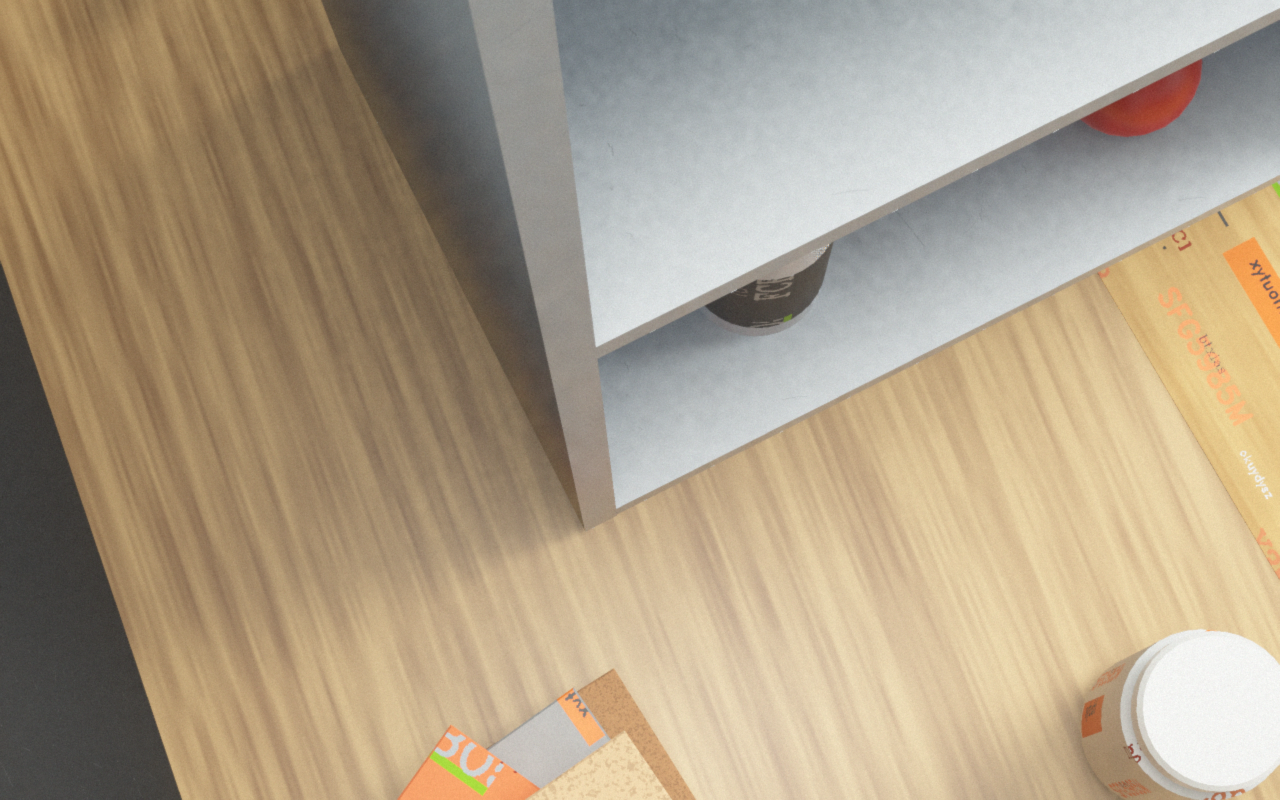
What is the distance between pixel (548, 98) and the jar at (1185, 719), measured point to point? I'd say 48.2 centimetres.
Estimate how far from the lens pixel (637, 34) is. Close to 70.0 centimetres.
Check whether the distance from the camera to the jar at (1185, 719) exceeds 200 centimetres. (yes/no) no
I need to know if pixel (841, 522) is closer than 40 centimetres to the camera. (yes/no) no
